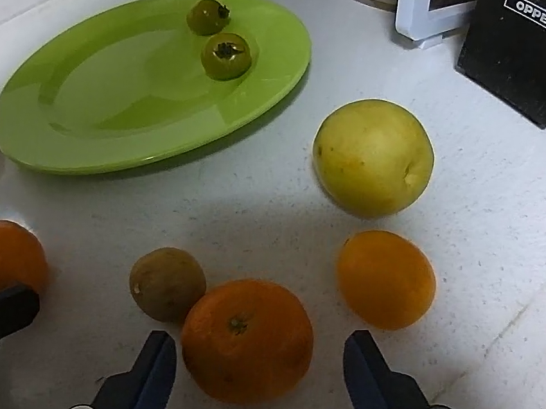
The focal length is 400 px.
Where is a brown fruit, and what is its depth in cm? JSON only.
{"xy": [167, 282], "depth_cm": 13.6}
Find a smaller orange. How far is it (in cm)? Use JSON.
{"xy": [386, 279], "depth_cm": 12.7}
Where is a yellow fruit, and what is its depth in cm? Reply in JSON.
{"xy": [373, 157], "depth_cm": 14.3}
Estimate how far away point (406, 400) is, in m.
0.080
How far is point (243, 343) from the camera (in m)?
0.110
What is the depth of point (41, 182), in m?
0.203
